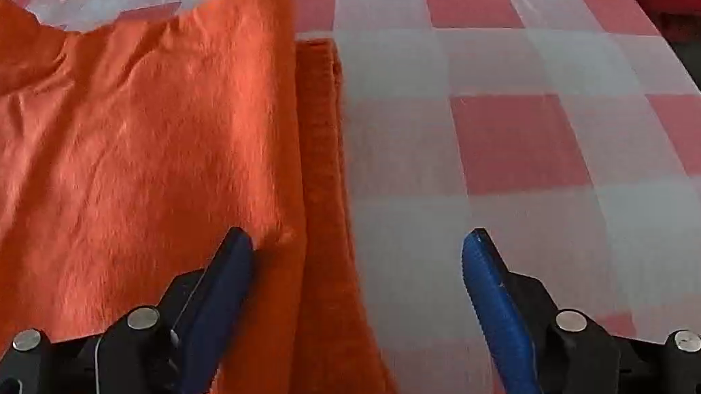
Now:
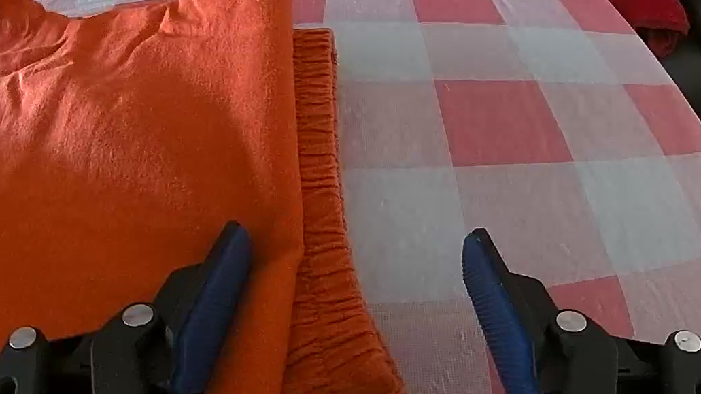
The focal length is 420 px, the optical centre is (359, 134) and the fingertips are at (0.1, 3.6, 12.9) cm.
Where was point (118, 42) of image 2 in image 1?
[118, 60]
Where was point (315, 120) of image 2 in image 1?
[318, 138]
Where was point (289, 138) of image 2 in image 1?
[292, 157]
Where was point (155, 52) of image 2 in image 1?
[155, 69]
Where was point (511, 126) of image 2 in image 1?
[529, 146]
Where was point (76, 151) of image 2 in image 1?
[80, 180]
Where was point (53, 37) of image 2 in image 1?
[50, 54]
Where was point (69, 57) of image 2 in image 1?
[69, 77]
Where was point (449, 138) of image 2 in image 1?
[462, 160]
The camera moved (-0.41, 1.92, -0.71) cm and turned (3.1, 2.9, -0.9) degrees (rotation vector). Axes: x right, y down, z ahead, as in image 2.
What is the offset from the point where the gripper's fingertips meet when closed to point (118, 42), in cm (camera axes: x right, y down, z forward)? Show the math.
In image 1: (118, 60)
Lens distortion: too large to triangulate
Estimated depth: about 18.6 cm
Right of the camera: about -12.3 cm
Down from the camera: about -4.7 cm
From the fingertips = (right, down, depth) - fingertips = (-12.3, -4.7, 18.6) - (0.1, 3.6, 12.9) = (-12.4, -8.3, 5.7) cm
Is that point where the fingertips would close? no
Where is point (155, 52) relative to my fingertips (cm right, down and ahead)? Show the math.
In image 1: (155, 69)
Lens distortion: too large to triangulate
Estimated depth: about 17.6 cm
Right of the camera: about -9.5 cm
Down from the camera: about -3.8 cm
From the fingertips = (right, down, depth) - fingertips = (-9.5, -3.8, 17.6) - (0.1, 3.6, 12.9) = (-9.6, -7.4, 4.7) cm
Is that point where the fingertips would close? no
